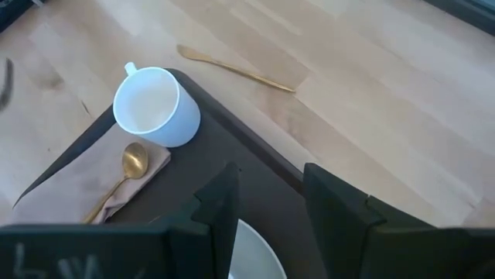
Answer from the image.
If the gold spoon near (133,163) were nudged away from the picture's centre line, which way would it travel, left or right?
1) right 2) left
=> 2)
Which way, leftward or rightward in the camera's view, must the gold spoon near (133,163) be slid to knock into the knife near (236,70)?
1) leftward 2) rightward
=> 2)
Discarding the one that sits lower in the picture, which of the gold spoon near (133,163) or the knife near (236,70) is kept?
1) the knife 2) the gold spoon
=> 1)
